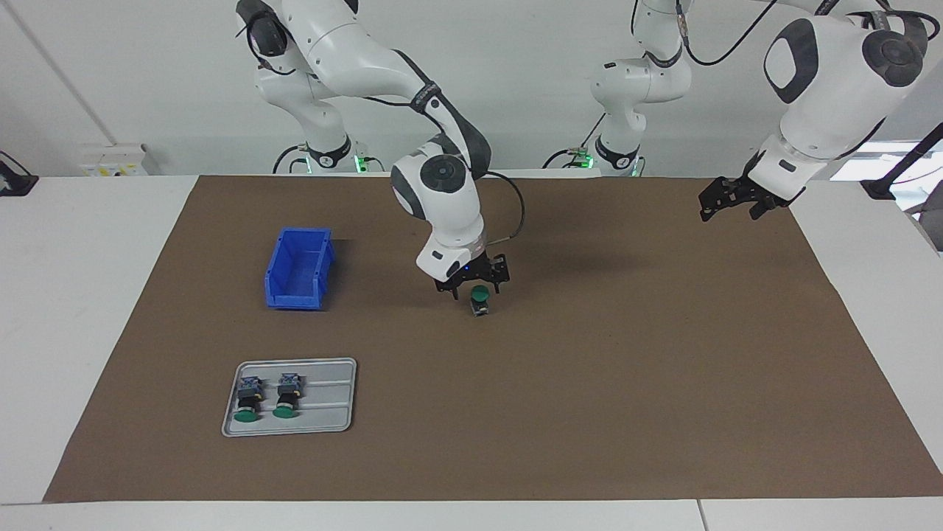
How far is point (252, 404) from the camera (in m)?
0.853
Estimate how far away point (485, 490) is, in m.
0.788
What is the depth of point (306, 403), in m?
0.873
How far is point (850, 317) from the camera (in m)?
1.015
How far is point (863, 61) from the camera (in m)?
0.502
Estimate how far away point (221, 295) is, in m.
1.012
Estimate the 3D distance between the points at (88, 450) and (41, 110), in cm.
158.5
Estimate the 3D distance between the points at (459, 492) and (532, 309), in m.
0.400
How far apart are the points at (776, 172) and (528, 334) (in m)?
0.537
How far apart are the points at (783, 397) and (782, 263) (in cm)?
35.2
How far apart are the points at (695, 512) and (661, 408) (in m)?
0.179
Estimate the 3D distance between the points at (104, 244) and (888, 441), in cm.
172.6
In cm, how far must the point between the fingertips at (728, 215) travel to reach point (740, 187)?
10.6
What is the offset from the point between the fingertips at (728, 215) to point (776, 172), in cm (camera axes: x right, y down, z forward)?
-4.9, -3.6, -20.2
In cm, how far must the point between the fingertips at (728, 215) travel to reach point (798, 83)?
27.6
